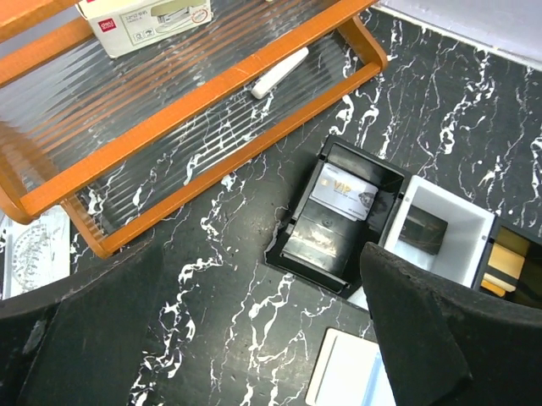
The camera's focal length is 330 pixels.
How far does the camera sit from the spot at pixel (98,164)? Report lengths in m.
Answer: Approx. 0.305 m
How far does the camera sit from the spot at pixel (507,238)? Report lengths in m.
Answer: Approx. 0.450 m
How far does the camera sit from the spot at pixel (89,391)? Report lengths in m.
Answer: Approx. 0.087 m
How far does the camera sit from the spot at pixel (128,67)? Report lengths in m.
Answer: Approx. 0.353 m
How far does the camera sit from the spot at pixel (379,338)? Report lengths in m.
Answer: Approx. 0.123 m
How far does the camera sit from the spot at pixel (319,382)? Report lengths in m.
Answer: Approx. 0.446 m
